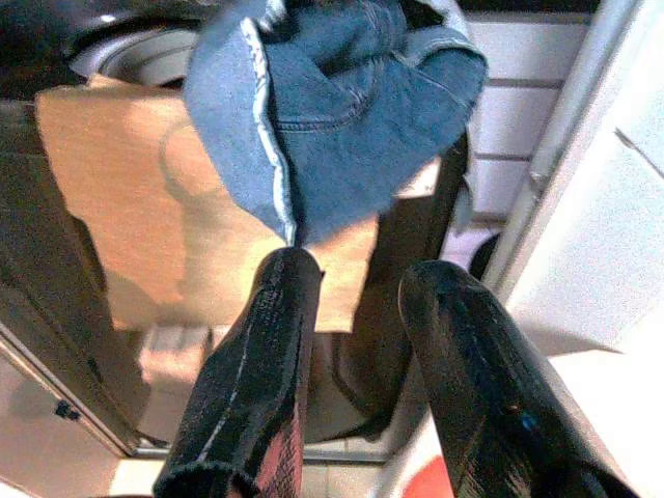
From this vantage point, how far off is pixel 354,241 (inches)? 17.9 inches.
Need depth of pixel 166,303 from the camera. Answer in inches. 20.0 inches.
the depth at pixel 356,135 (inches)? 13.5 inches.
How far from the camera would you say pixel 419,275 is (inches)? 3.8 inches.
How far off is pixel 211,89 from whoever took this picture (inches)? 13.2 inches.
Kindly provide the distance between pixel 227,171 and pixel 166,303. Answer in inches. 9.3 inches.
